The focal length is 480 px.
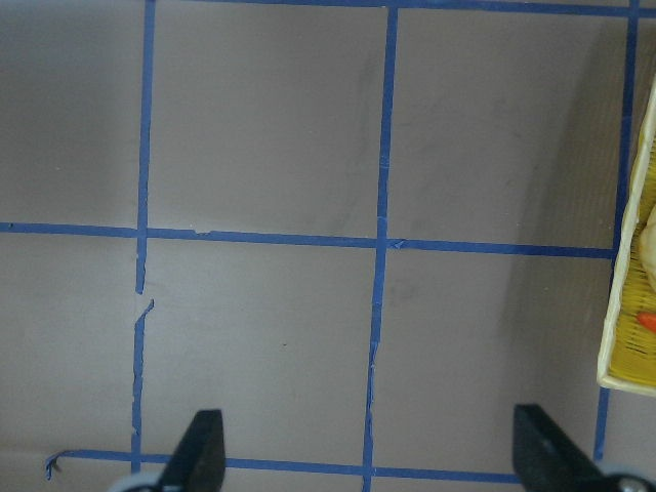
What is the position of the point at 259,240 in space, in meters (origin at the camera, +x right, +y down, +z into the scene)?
(-0.071, -0.008, 0.485)

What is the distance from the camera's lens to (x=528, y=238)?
1.568 feet

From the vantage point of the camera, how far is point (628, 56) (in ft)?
1.523

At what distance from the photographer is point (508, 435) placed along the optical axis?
1.609 feet

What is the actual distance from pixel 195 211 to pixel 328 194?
137mm

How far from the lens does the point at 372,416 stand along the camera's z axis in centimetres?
49.3

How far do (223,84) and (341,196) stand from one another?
16.2 cm

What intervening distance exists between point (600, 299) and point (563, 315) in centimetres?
4.0

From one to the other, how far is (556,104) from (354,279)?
26.5cm

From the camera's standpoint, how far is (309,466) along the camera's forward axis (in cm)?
49.7

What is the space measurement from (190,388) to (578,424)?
15.88 inches

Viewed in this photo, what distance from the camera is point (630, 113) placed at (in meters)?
0.468

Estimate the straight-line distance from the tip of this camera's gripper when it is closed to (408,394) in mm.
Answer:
350

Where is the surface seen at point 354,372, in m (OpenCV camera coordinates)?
(0.026, 0.129, 0.491)

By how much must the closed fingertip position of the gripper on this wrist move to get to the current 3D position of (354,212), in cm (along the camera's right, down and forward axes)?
(1.3, -9.3, 32.0)

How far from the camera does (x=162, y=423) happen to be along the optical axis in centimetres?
49.9

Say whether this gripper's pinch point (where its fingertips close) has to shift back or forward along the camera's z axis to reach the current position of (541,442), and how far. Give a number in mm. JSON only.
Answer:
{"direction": "back", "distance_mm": 35}

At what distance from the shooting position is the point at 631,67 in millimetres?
465

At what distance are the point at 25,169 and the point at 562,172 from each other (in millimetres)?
544

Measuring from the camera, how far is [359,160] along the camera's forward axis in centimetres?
47.7

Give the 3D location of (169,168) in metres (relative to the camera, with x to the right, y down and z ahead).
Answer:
(-0.162, -0.080, 0.482)

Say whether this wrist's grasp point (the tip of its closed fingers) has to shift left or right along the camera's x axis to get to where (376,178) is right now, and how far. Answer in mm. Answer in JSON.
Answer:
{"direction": "right", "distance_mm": 35}
